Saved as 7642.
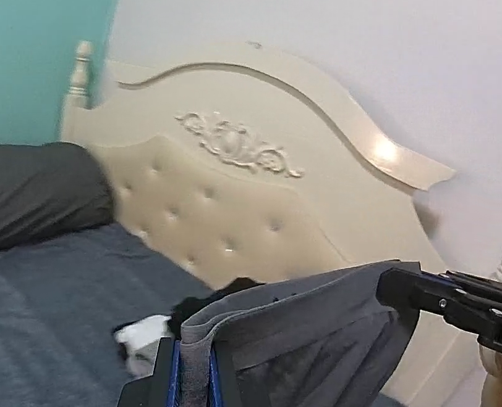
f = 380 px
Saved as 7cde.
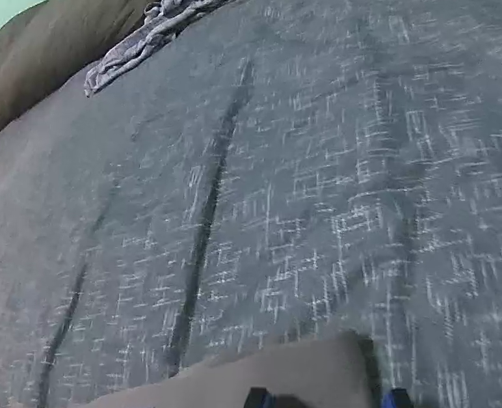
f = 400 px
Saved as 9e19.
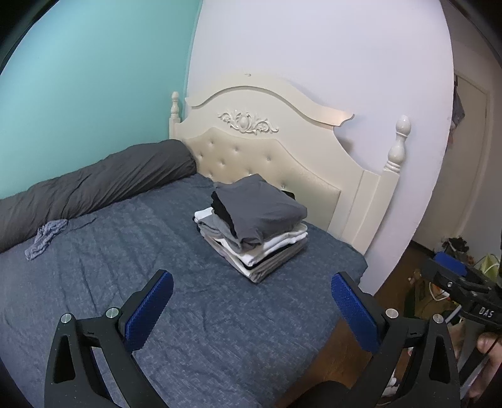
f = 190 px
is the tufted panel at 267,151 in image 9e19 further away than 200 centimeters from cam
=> No.
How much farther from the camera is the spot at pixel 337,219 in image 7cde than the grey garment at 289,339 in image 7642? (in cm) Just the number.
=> 2.6
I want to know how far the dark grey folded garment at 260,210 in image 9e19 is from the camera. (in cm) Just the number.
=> 51.9
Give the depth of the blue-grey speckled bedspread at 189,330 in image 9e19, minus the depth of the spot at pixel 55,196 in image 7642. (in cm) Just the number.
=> -53.9
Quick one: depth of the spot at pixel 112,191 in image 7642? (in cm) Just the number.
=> 116.4
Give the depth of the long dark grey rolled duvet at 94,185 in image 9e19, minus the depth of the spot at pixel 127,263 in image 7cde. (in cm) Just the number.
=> 53.3
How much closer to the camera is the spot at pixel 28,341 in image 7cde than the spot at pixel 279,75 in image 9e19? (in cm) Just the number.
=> 51.2
